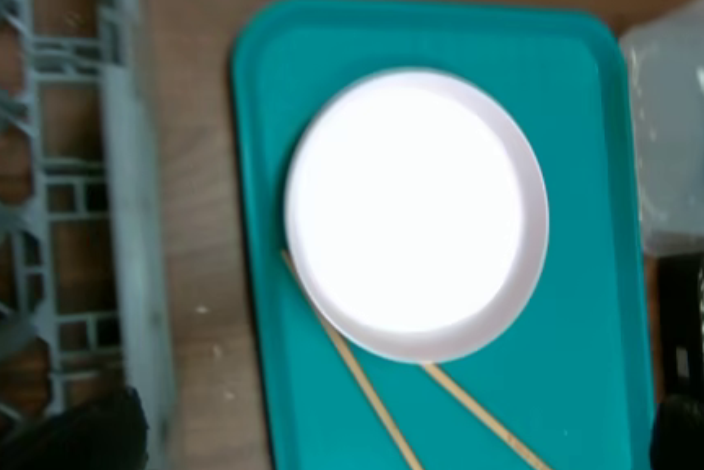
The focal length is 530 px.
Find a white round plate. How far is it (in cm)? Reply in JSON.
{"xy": [416, 196], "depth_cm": 35.6}
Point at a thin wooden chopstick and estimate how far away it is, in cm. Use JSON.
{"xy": [339, 341], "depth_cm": 34.0}
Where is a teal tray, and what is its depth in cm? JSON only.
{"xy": [559, 379], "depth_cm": 41.1}
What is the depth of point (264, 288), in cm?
31.6
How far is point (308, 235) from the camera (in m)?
0.329
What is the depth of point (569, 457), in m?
0.414
